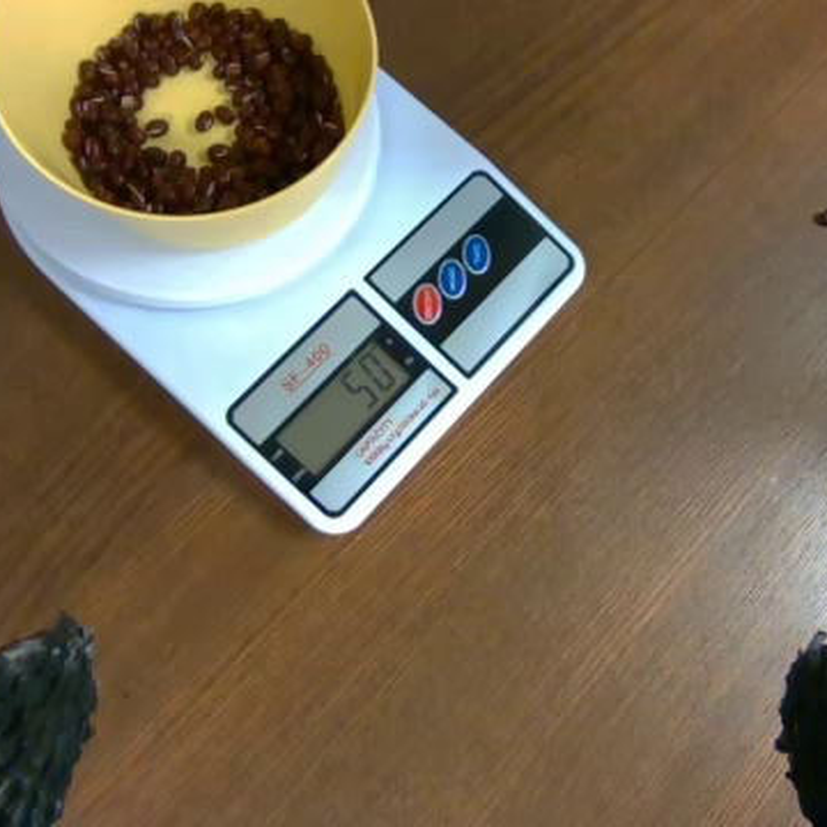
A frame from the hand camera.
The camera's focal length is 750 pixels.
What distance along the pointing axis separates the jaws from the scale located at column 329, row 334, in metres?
The scale located at column 329, row 334 is 0.194 metres ahead.
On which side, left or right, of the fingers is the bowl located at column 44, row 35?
For the bowl located at column 44, row 35, it's left.
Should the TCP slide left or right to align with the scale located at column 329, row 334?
Left!
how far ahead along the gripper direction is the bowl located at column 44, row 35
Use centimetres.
Estimated 20.1 centimetres.
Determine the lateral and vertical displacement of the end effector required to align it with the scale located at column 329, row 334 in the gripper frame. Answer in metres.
It's 0.045 metres to the left and 0.024 metres down.
